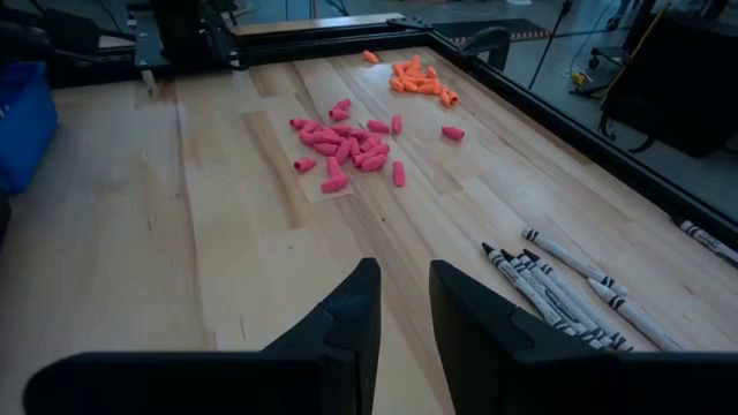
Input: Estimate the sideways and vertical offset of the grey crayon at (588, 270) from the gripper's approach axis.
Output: Right by 14.5 centimeters, then down by 8.0 centimeters.
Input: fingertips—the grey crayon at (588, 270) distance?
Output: Approximately 21.8 centimeters.
